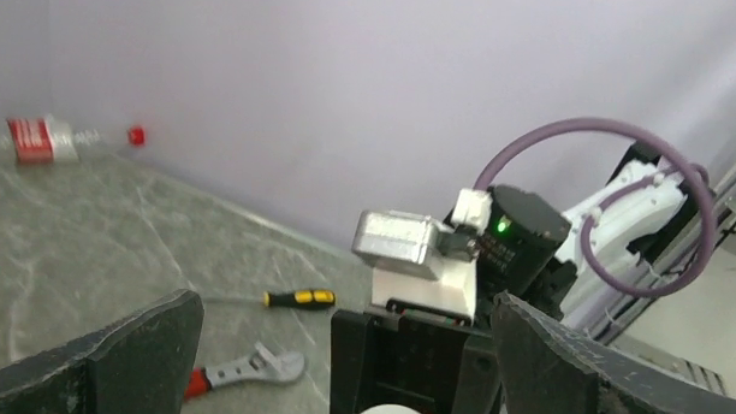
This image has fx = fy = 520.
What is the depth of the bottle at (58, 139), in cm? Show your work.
Real size ≈ 6.3 cm
Opposite edges: (58, 120), (60, 162)
Size in pixels = √((60 - 58)² + (162 - 120)²) = 42 px
Distance from the camera = focal length · real size / size in pixels = 520 · 6.3 / 42 = 78.0 cm
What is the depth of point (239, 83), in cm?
78.0
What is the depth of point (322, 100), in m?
0.768
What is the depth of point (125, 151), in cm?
86.0
